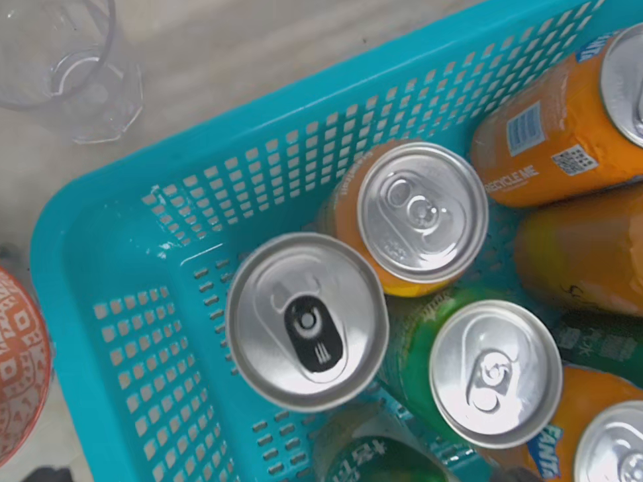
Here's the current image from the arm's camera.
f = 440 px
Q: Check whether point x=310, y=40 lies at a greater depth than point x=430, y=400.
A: Yes
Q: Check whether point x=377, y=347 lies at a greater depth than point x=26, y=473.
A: No
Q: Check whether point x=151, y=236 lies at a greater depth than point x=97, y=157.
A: No
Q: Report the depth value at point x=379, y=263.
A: Maybe 0.184 m.
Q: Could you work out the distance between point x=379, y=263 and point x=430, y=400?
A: Estimated: 0.055 m.
